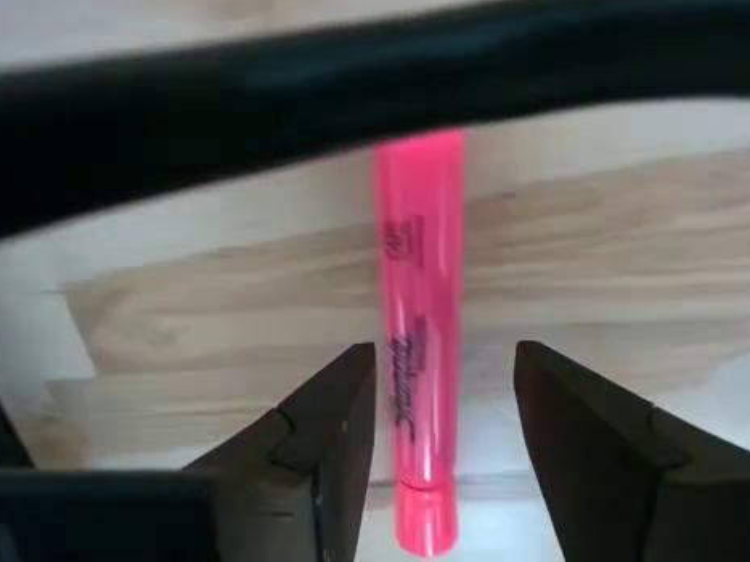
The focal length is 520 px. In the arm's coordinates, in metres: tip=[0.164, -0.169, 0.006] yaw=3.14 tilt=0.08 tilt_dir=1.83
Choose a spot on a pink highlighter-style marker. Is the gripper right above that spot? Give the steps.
Pink highlighter-style marker: pixel (416, 370)
Spot straight below the gripper: (448, 352)
Offset right in the picture ≈ -0.008 m
Offset up in the picture ≈ -0.004 m
Picture right, in the arm's axes = (cos(yaw), sin(yaw)) = (cos(3.14), sin(3.14)) = (-1.000, 0.002)
Picture up, in the arm's axes = (-sin(yaw), cos(yaw)) = (-0.002, -1.000)
Move = offset right * picture right + offset up * picture up = -0.008 * (-1.000, 0.002) + (-0.004) * (-0.002, -1.000) = (0.008, 0.004) m
Goal = tip + move = (0.164, -0.169) + (0.008, 0.004) = (0.172, -0.165) m
Distance to move = sqrt(0.008^2 + 0.004^2) = 0.009 m
Lined up (within 0.02 m)? 0.009 < 0.02, so yes
